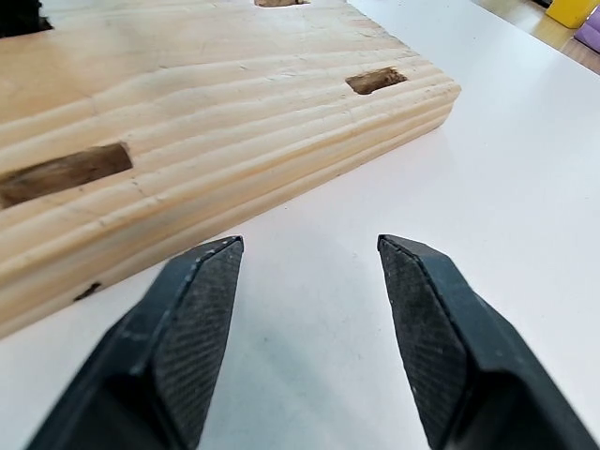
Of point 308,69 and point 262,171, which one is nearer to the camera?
point 262,171

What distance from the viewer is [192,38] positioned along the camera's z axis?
0.490 feet

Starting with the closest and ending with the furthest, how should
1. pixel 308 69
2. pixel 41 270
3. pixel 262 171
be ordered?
pixel 41 270
pixel 262 171
pixel 308 69

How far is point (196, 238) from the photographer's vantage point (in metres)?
0.12

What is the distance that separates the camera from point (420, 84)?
0.17 m

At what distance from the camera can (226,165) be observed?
0.11 meters

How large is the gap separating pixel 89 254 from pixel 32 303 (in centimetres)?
2.4

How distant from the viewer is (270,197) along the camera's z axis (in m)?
0.13

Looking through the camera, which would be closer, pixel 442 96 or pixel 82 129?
pixel 82 129

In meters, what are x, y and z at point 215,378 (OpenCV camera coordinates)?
(-0.024, 0.038, 0.075)

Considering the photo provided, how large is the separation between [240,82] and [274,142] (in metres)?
0.04

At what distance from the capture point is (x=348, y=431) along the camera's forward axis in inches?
3.57

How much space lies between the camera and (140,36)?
0.14 m

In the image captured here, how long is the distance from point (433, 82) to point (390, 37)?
0.171 ft

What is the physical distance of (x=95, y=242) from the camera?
0.09m

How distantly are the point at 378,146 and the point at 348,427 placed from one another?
13.3 cm

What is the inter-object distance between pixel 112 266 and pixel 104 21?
5.28 inches

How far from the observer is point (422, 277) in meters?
0.07

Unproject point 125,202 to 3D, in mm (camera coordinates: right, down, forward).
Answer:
(-59, -11, 93)

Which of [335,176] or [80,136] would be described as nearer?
[80,136]

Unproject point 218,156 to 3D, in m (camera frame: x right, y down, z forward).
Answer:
(-0.033, -0.030, 0.109)

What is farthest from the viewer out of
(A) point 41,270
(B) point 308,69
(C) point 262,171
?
(B) point 308,69

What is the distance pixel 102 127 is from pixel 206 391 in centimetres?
10.1
